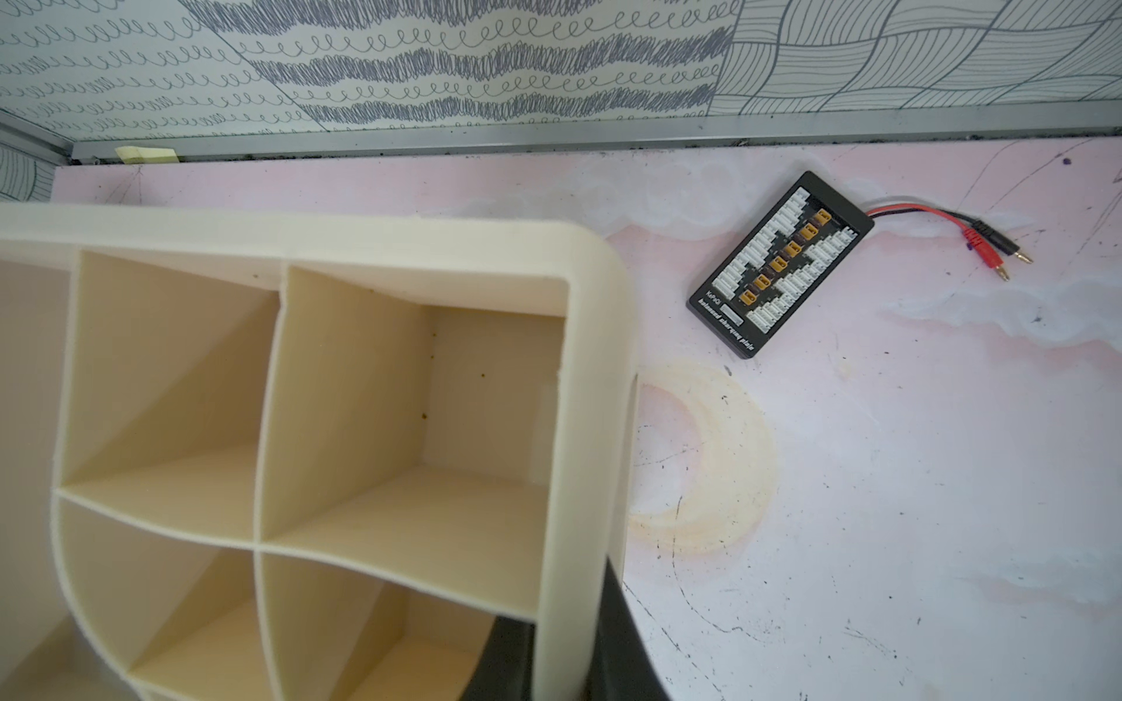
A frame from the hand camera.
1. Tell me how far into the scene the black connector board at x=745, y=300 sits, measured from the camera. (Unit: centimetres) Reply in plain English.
The estimated depth of the black connector board at x=745, y=300 from the camera is 32.4 cm.
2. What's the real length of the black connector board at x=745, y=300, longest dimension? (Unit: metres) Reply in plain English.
At its longest, the black connector board at x=745, y=300 measures roughly 0.144 m.
